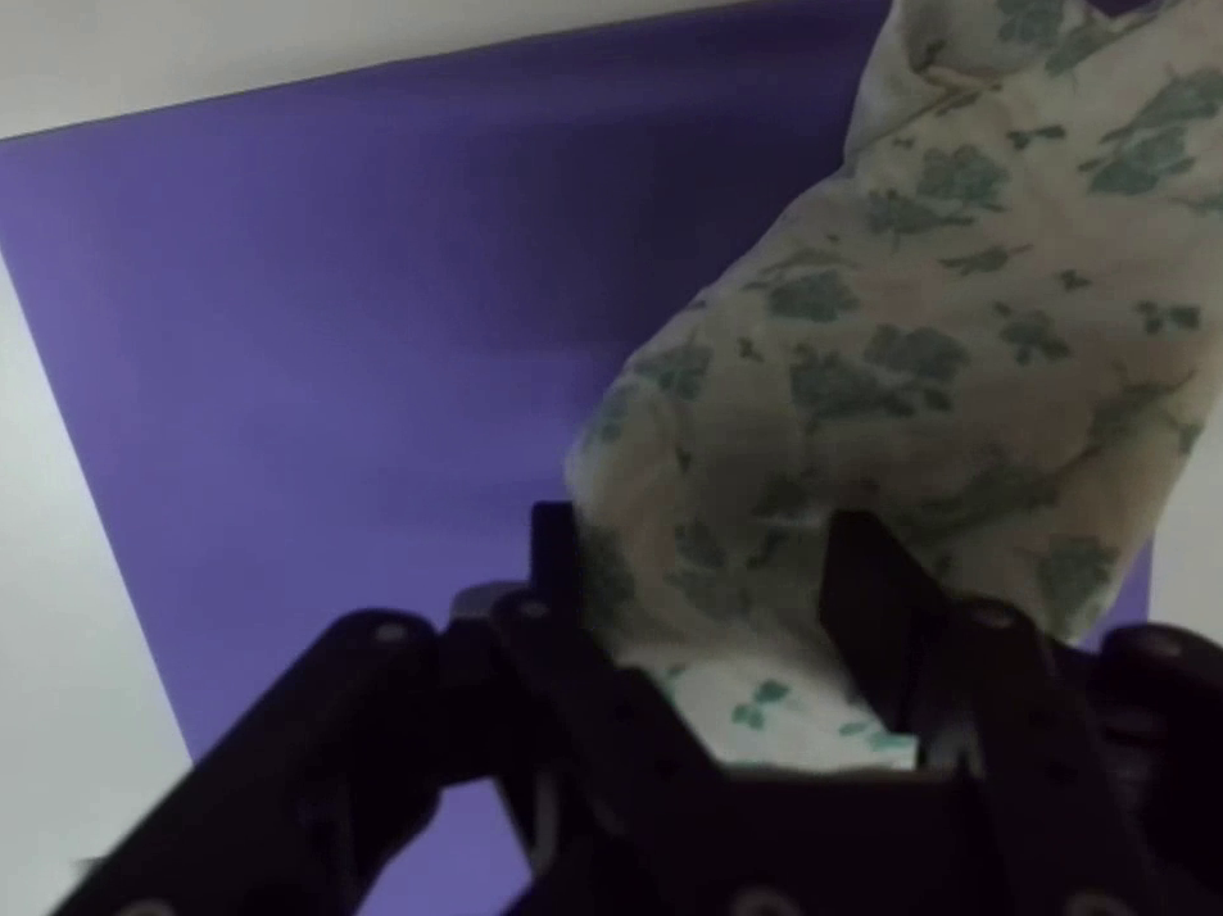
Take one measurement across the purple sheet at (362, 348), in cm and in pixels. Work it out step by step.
Physical size ≈ 17.8 cm
Endpoints: (79, 453), (808, 185)
Size in the image = √((808 − 79)² + (453 − 185)²) = 777 px
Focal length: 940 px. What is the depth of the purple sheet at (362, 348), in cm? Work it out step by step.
Depth = focal length × physical size ÷ size in the image = 940 × 17.8 ÷ 777 = 21.5 cm
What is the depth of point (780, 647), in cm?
15.7
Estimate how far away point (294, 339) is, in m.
0.214
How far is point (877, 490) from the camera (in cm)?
15.9
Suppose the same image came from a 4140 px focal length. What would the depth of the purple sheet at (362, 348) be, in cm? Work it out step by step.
Depth = focal length × physical size ÷ size in the image = 4140 × 17.8 ÷ 777 = 94.8 cm
